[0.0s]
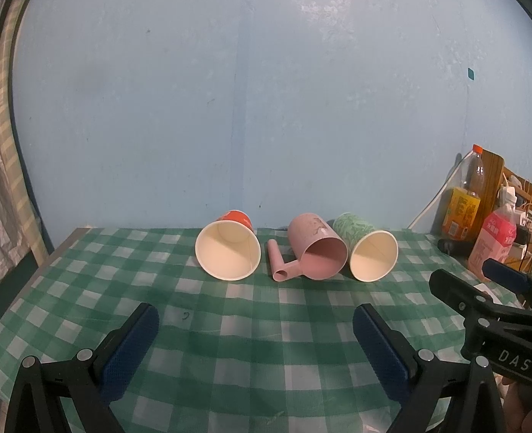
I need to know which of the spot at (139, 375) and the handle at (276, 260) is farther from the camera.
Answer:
That would be the handle at (276, 260).
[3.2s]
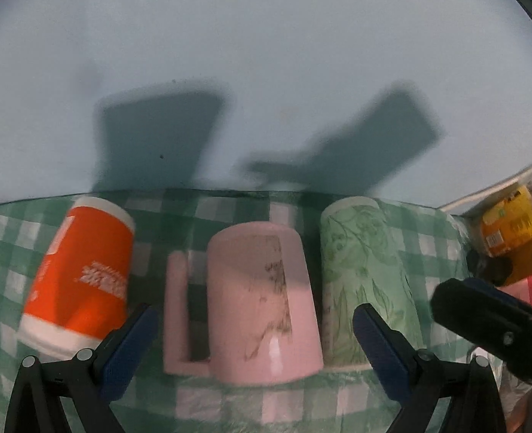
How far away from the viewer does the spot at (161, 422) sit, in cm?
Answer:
11.7 cm.
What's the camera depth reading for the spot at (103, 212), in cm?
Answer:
Depth: 13.3 cm.
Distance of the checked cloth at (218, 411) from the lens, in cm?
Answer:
13.5 cm, roughly.
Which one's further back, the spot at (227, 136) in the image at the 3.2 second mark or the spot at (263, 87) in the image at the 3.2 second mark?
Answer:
The spot at (227, 136) in the image at the 3.2 second mark lies farther out.
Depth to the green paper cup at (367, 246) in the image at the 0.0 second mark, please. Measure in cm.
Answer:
38.6 cm or so.
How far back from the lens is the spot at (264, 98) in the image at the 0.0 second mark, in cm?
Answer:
It's about 36.6 cm away.
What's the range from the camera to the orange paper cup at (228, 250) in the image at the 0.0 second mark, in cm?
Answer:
Its depth is about 35.7 cm.
